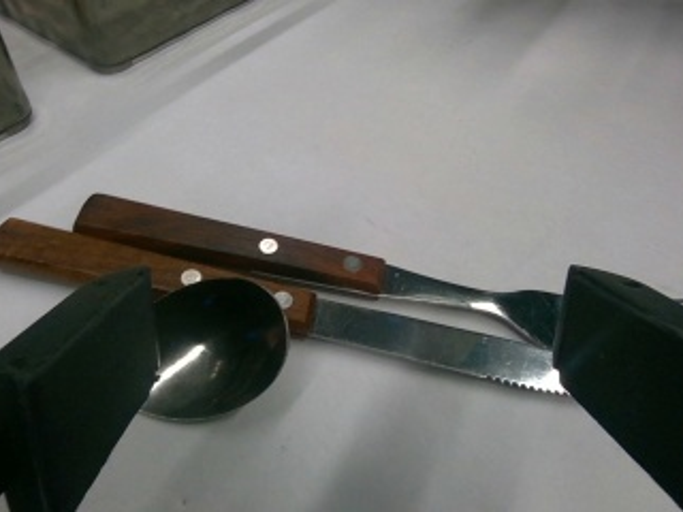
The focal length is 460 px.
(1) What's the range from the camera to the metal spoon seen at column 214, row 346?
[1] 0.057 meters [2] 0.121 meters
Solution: 2
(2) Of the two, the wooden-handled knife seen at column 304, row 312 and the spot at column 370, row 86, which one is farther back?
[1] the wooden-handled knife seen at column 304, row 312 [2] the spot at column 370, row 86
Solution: 2
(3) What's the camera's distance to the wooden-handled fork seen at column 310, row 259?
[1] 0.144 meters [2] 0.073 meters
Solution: 1
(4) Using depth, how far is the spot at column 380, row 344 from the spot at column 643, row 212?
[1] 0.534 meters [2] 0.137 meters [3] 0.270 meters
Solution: 2
